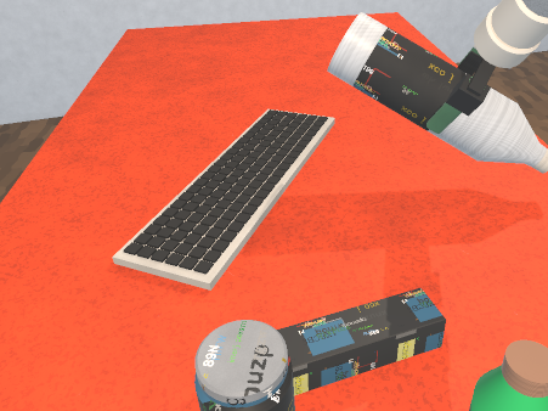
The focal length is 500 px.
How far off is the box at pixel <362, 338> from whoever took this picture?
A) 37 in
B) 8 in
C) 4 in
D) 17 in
D)
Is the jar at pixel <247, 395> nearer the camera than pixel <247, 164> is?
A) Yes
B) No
A)
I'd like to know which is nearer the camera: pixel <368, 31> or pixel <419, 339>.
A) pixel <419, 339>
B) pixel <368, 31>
A)
